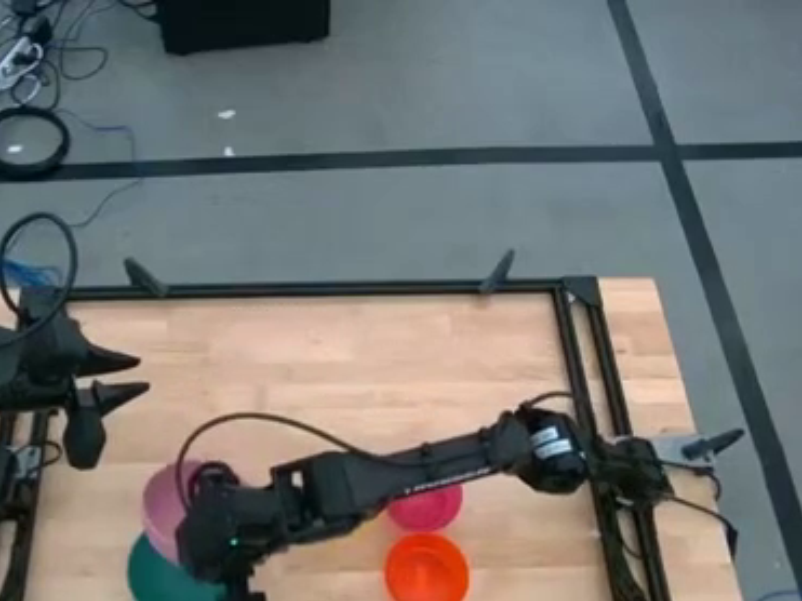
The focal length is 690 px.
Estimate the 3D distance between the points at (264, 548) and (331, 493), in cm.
11.6
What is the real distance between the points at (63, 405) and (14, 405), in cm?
4.9
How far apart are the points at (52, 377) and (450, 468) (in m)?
0.392
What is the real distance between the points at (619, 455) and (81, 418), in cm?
63.4
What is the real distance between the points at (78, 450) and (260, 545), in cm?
21.0
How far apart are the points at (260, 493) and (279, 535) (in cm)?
7.0
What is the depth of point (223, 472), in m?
0.809
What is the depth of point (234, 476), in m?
0.818
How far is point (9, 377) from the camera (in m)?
0.654
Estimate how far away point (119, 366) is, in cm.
75.9
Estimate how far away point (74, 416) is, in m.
0.661
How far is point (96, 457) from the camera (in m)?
0.676
